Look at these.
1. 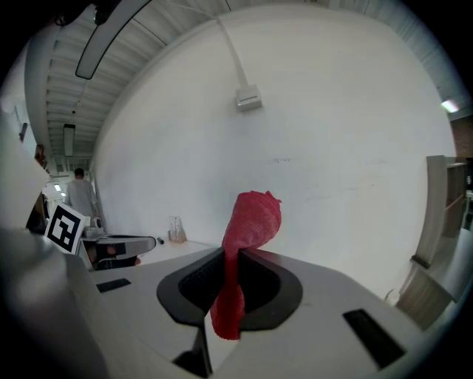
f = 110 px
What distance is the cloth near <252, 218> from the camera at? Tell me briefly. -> Maybe 112 mm.
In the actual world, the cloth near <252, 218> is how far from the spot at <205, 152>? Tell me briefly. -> Estimated: 427 mm.
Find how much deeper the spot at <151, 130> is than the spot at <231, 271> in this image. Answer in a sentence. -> I'd say 476 mm.
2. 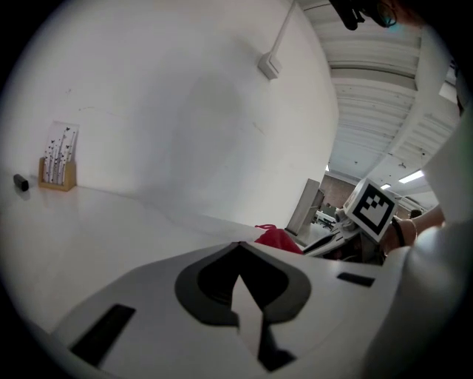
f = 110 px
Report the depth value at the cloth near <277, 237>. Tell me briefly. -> Approximately 215 mm.
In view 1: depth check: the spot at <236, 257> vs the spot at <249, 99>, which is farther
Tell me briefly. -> Probably the spot at <249, 99>.
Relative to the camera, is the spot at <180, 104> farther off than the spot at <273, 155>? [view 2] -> No.
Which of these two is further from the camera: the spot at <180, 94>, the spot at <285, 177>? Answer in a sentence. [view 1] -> I'd go with the spot at <180, 94>.
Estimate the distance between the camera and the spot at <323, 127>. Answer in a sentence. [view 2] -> I'd estimate 921 mm.
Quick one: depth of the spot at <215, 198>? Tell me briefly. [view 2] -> Depth: 406 mm.
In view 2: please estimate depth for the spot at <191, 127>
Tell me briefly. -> About 269 mm.
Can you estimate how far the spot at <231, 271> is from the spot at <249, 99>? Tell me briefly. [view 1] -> Close to 478 mm.
